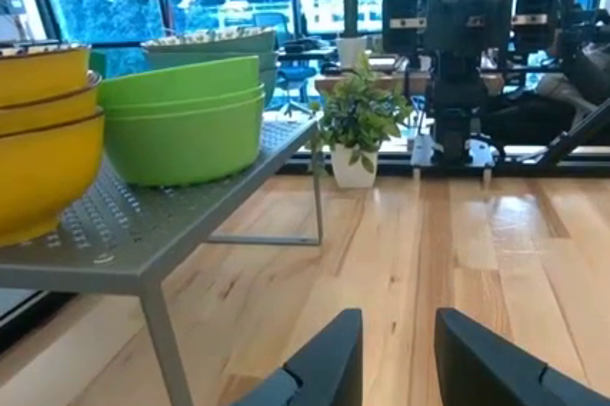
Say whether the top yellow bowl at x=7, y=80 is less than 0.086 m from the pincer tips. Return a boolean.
false
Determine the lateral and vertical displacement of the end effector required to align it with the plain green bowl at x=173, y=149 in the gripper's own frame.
0.120 m to the left, 0.019 m up
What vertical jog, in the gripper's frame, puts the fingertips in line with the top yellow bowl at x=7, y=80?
0.057 m up
